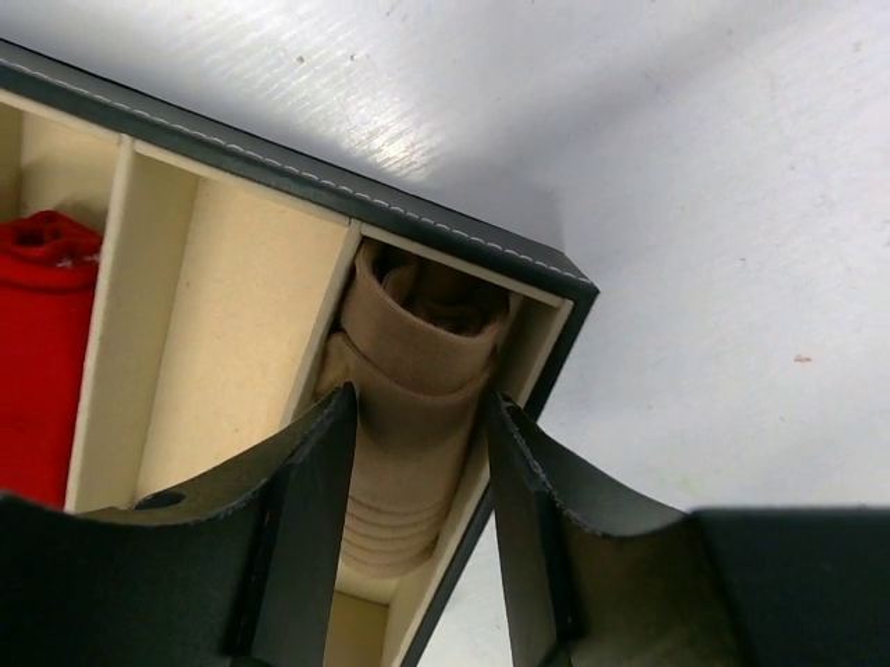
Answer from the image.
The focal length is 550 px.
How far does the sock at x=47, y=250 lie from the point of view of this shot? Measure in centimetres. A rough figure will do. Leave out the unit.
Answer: 14
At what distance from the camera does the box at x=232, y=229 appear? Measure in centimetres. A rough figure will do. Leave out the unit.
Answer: 18
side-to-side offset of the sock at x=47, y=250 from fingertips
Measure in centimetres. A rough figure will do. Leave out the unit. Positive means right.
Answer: -10
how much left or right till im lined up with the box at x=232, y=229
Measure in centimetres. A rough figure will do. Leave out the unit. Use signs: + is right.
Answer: -6
